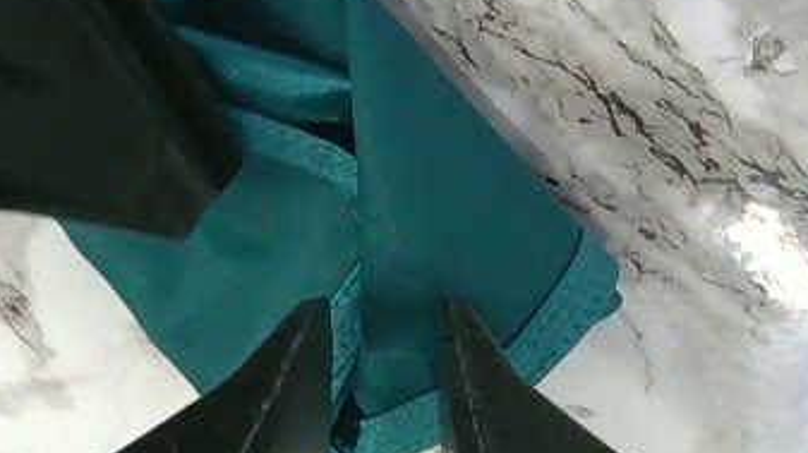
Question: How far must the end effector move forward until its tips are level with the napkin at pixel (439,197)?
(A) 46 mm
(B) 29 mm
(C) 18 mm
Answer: C

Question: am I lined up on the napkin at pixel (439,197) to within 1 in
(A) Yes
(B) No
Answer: A

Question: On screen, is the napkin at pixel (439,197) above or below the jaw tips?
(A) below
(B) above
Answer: B

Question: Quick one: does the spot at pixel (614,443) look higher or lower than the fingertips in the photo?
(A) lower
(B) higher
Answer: A

